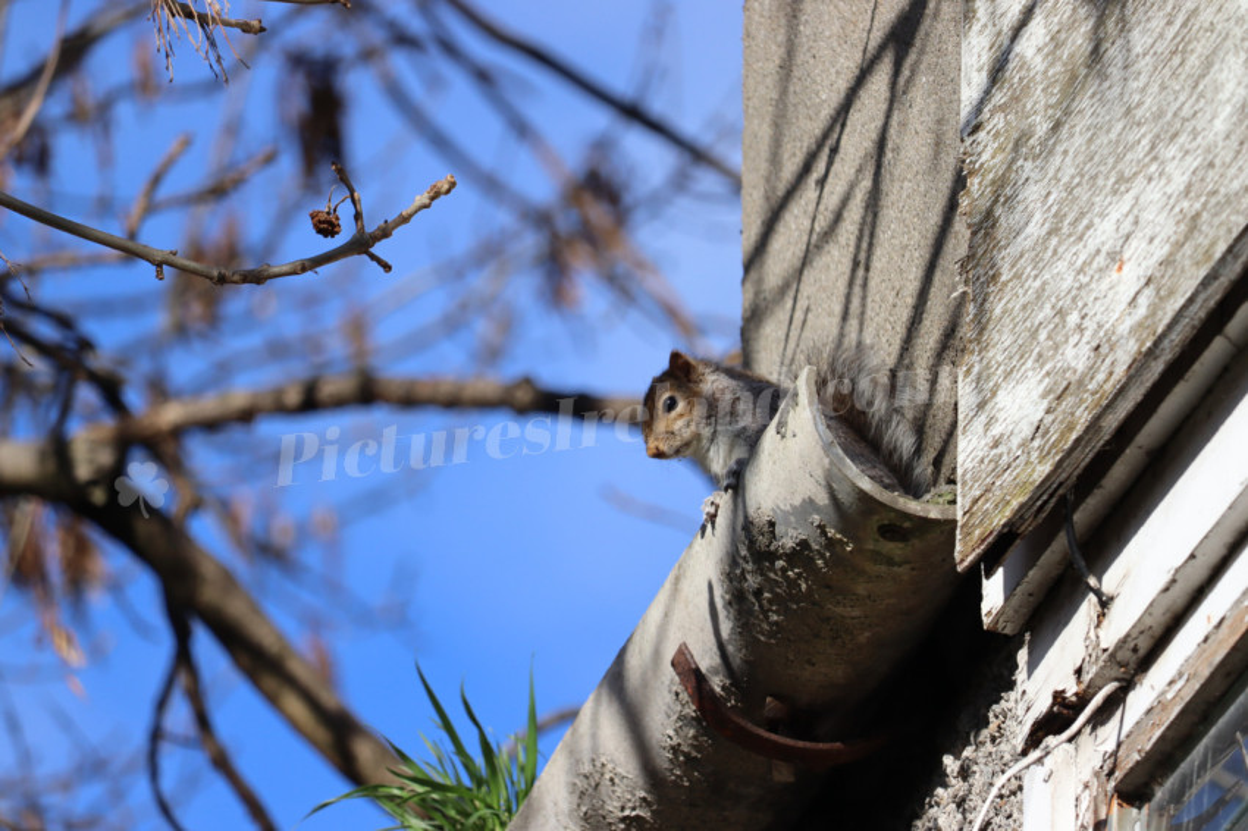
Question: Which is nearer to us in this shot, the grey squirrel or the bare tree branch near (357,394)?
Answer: grey squirrel

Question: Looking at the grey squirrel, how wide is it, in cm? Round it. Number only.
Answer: 9

